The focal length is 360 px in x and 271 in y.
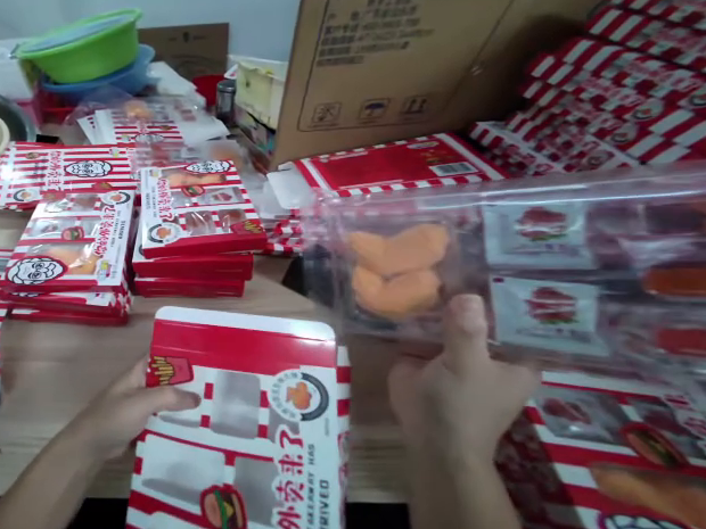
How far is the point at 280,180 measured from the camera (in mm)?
511

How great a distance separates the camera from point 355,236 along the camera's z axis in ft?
0.966

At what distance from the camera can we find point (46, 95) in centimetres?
62.2

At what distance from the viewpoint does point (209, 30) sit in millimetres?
1462

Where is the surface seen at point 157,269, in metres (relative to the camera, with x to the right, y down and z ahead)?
(-0.191, 0.014, 0.354)

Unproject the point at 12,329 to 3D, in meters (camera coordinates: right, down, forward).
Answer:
(-0.391, 0.124, 0.335)

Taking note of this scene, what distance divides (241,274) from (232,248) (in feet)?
0.173

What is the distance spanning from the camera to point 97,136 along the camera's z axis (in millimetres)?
564

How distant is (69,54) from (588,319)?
84.8cm

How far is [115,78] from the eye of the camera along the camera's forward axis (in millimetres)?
619

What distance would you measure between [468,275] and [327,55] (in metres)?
0.336

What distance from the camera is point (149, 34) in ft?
4.503

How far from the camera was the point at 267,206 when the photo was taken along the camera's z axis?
487 millimetres

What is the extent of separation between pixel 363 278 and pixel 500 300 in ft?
0.230

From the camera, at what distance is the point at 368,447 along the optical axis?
385 mm

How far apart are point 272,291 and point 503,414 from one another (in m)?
0.265

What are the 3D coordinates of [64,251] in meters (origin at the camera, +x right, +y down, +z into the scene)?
(-0.283, -0.009, 0.304)

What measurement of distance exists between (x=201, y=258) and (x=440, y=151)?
13.97 inches
